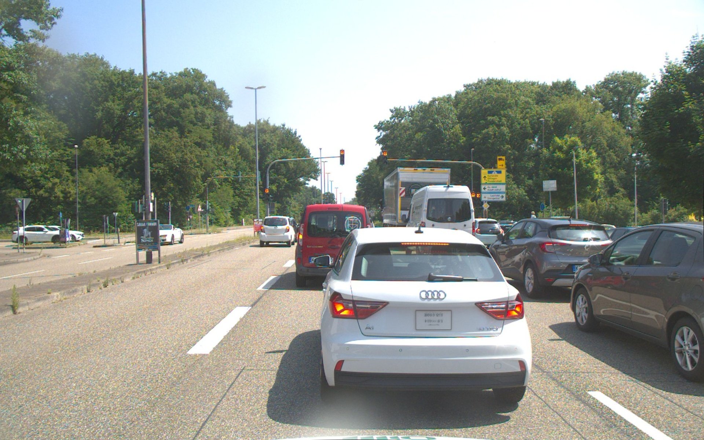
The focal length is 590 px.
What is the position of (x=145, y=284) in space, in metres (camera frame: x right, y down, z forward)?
(-4.71, 1.44, 13.12)

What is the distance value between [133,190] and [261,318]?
246 ft

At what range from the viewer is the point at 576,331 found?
827cm

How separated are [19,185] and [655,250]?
258 ft

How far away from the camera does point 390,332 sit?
4.41m

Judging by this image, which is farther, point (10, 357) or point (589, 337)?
point (589, 337)

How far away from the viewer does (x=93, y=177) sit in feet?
252

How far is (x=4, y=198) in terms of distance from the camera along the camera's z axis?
6968cm

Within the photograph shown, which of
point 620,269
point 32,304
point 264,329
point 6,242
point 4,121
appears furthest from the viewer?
point 6,242

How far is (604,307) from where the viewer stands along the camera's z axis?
767 centimetres

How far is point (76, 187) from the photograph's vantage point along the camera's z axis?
75995 millimetres

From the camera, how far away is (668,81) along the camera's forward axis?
80.0ft

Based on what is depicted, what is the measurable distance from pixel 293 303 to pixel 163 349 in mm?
3985

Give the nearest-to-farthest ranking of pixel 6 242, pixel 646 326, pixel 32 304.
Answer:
pixel 646 326, pixel 32 304, pixel 6 242

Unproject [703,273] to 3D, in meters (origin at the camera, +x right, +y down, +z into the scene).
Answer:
(3.41, 0.54, 5.84)

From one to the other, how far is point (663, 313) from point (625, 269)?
0.91 meters

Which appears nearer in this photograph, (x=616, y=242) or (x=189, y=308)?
(x=616, y=242)

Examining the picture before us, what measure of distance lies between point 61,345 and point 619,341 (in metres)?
6.82

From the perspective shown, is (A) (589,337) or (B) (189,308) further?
(B) (189,308)

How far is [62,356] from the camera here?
21.2ft

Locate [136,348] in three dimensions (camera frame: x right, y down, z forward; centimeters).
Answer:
(-257, 146, 689)

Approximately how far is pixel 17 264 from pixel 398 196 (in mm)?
17096

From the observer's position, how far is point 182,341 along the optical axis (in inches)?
285
